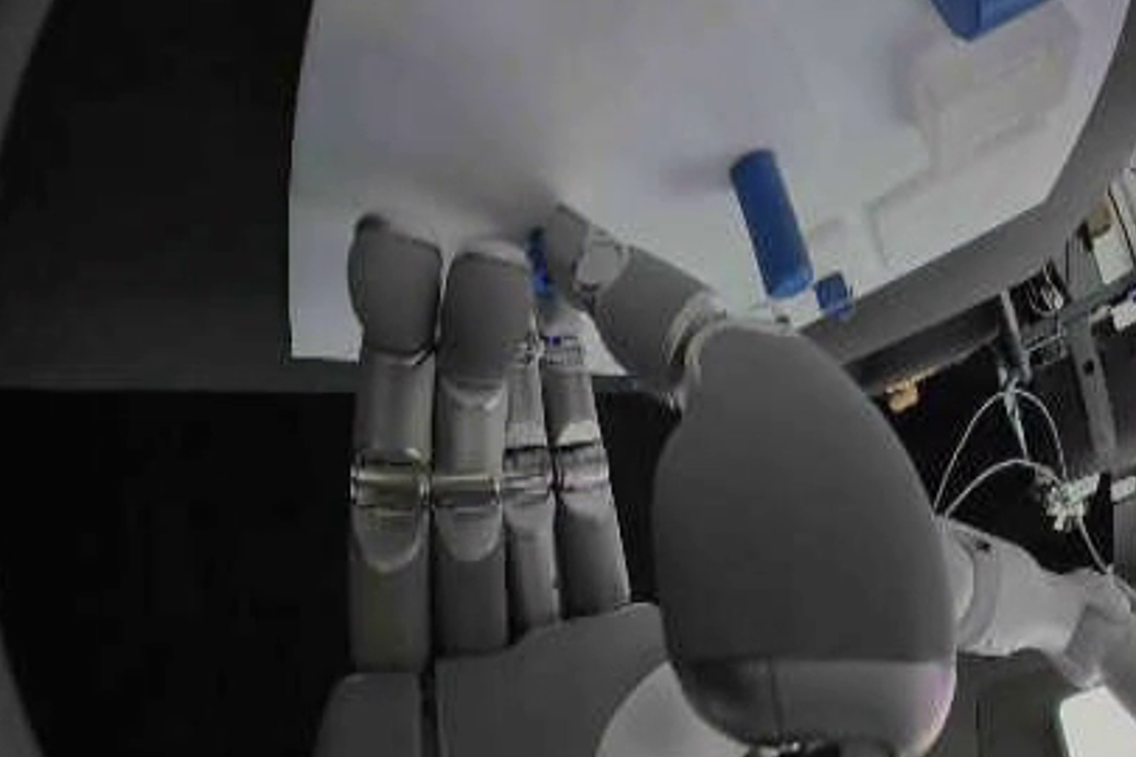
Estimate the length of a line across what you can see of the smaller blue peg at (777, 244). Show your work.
Actual span ≈ 4.1 cm
Opposite edges: (748, 152), (794, 296)
Span in the image = sqrt((794 - 748)^2 + (296 - 152)^2) = 151 px
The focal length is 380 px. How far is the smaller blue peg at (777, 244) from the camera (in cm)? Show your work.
Depth = focal length * actual span / span in the image = 380 * 4.1 / 151 = 10.3 cm
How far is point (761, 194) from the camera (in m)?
0.107
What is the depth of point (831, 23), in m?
0.075
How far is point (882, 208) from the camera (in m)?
0.165
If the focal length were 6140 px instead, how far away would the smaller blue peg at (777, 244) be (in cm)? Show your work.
Depth = focal length * actual span / span in the image = 6140 * 4.1 / 151 = 166.7 cm
